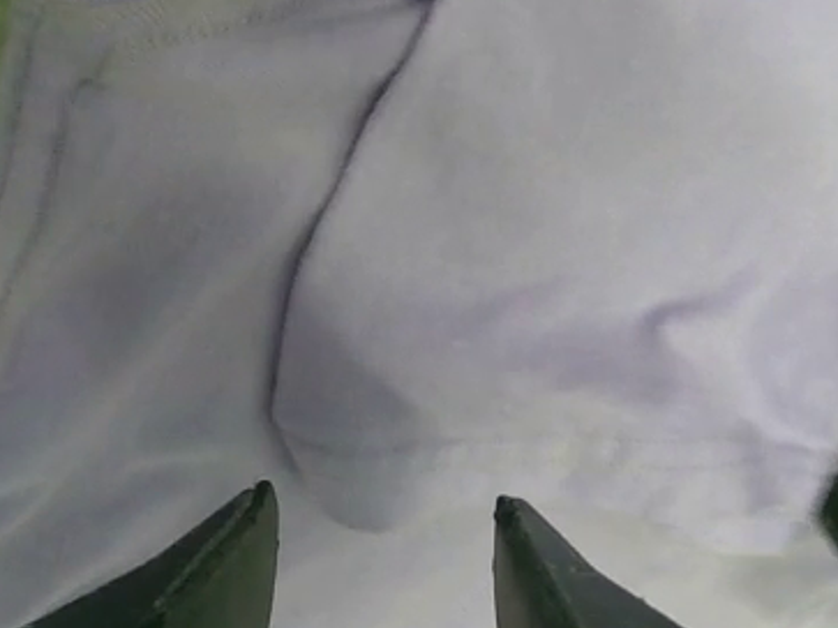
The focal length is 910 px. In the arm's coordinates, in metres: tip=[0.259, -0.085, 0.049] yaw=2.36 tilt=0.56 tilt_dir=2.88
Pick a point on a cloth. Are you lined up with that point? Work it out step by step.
Cloth: pixel (430, 181)
Spot straight below the gripper: (296, 392)
Gap right in the image ≈ 0.029 m
Gap up in the image ≈ 0.039 m
Image right, in the arm's axes = (cos(yaw), sin(yaw)) = (cos(2.36), sin(2.36)) = (-0.710, 0.704)
Image up, in the arm's axes = (-sin(yaw), cos(yaw)) = (-0.704, -0.710)
Move = gap right · image right + gap up · image up = 0.029 · (-0.710, 0.704) + 0.039 · (-0.704, -0.710) = (-0.048, -0.007) m
Target = tip + move = (0.259, -0.085) + (-0.048, -0.007) = (0.211, -0.092) m
Length of the move = √((-0.048)² + (-0.007)²) = 0.049 m
Lined up (within 0.02 m)? 0.049 ≥ 0.02, so no
